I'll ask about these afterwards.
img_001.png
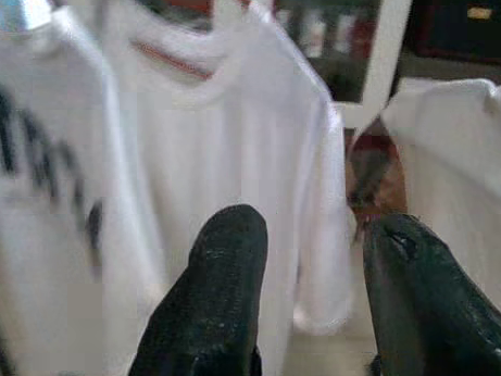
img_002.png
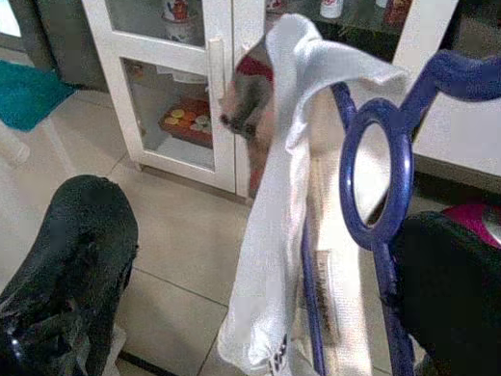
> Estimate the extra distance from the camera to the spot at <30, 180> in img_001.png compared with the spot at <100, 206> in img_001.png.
80 mm
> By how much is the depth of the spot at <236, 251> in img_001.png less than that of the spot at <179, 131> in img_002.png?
1133 mm
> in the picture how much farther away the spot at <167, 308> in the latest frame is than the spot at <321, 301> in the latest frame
753 mm
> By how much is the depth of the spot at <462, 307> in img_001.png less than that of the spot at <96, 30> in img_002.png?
820 mm
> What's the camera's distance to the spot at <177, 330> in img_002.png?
898 mm
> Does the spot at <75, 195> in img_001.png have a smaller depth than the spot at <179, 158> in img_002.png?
yes
